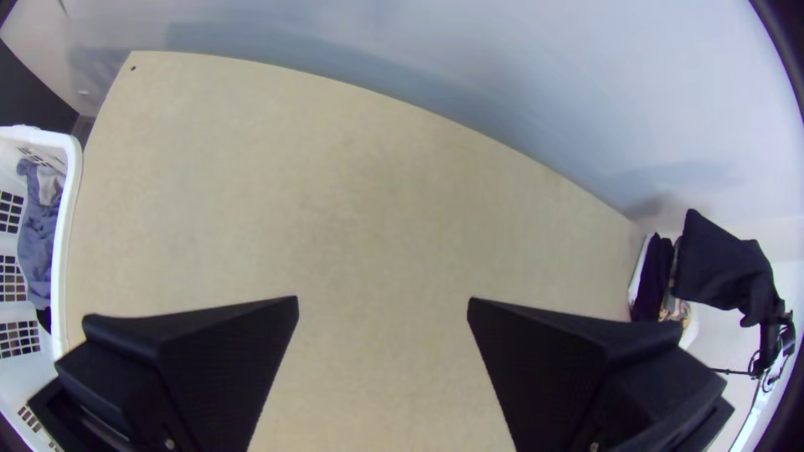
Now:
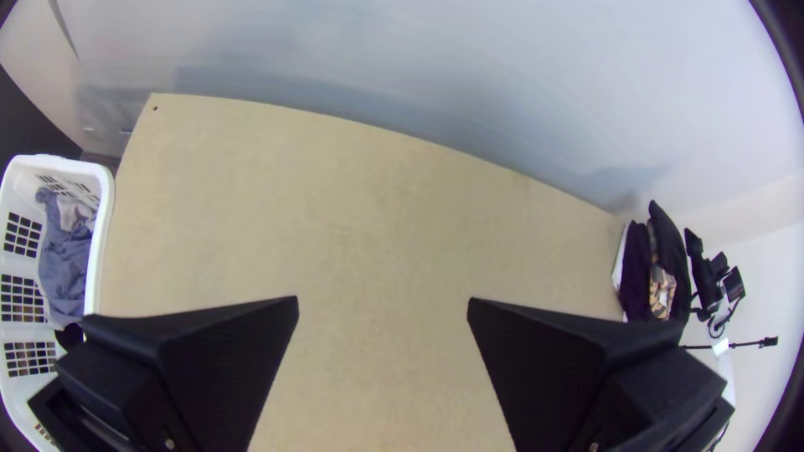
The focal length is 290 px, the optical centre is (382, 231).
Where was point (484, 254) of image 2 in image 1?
[504, 260]
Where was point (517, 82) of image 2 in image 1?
[557, 66]
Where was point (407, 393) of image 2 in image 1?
[403, 411]
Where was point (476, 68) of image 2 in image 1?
[513, 43]
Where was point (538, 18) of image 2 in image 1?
out of view
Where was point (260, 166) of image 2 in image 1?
[246, 139]
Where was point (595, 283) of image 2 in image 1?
[610, 297]
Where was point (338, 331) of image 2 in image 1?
[330, 342]
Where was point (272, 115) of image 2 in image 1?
[267, 78]
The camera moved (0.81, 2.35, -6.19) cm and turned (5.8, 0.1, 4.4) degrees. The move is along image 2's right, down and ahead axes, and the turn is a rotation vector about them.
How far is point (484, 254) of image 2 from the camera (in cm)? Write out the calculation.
Same point in image 1: (504, 260)
Lens distortion: too large to triangulate
Depth ~ 38.8 cm
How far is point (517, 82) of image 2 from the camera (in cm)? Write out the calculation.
Same point in image 1: (557, 66)
Lens distortion: too large to triangulate
Depth ~ 38.9 cm
